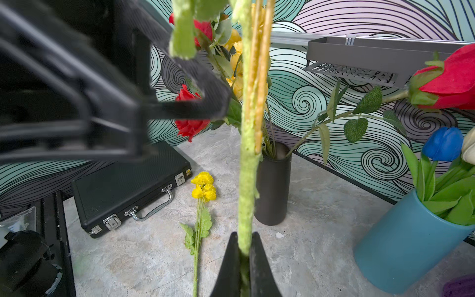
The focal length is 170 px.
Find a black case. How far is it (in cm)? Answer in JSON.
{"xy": [124, 186], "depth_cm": 48.6}
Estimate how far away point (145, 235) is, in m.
0.441
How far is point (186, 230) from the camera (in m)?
0.423
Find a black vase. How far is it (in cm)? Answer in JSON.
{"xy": [273, 183], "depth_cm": 38.1}
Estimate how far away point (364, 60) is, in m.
0.331
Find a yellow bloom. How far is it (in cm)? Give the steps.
Pixel: (203, 178)
Opposite edges: (191, 180), (212, 177)
Span in the image = √((212 - 191)² + (180 - 177)²) = 21 px
Physical span ≈ 6.9 cm
Distance = focal length · physical span / span in the image = 170 · 6.9 / 21 = 55.9 cm
